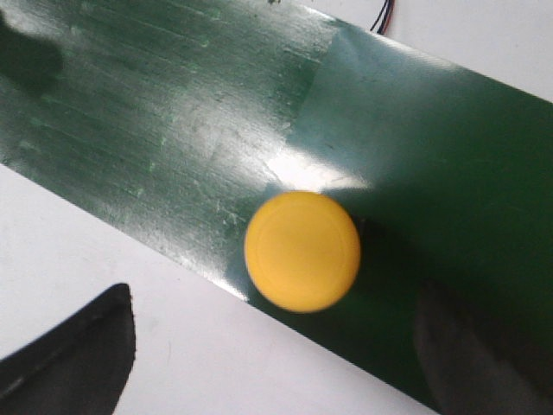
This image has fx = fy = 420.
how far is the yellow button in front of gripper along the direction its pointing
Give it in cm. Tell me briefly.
Close to 2.2 centimeters.

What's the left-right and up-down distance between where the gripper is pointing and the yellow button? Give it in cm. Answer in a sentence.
That's 0.6 centimeters to the right and 0.9 centimeters up.

